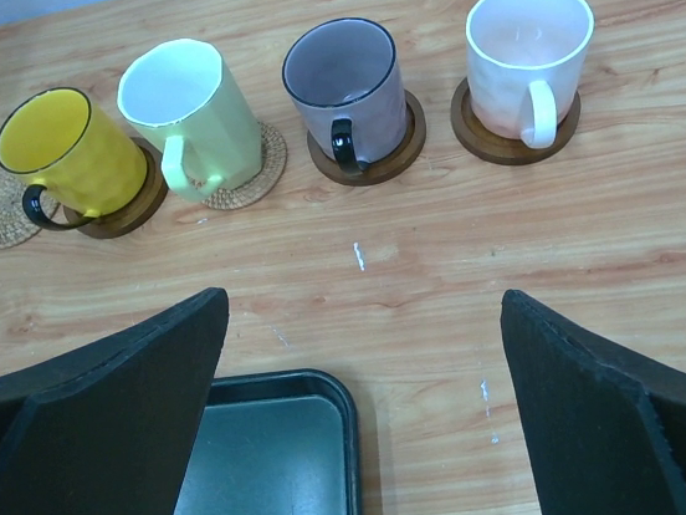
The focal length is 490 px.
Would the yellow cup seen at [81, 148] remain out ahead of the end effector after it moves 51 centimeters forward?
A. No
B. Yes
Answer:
A
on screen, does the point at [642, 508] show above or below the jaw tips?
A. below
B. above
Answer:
A
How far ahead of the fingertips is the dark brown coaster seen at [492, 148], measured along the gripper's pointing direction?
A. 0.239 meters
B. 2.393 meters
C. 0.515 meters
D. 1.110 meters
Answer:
A
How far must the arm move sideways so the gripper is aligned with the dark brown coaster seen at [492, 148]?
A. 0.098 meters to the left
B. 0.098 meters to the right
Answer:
B
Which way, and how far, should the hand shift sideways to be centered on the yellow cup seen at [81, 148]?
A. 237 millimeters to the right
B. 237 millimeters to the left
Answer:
B
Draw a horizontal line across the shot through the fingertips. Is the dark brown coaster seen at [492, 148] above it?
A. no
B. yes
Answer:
B
